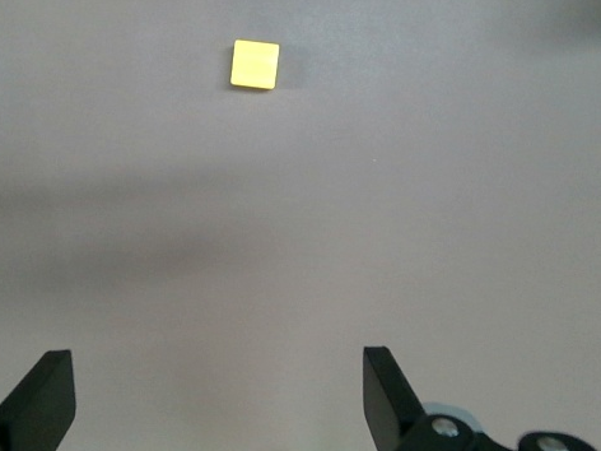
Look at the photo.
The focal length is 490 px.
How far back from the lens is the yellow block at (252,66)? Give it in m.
roughly 0.550 m
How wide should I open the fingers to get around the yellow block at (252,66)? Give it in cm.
roughly 4.8 cm
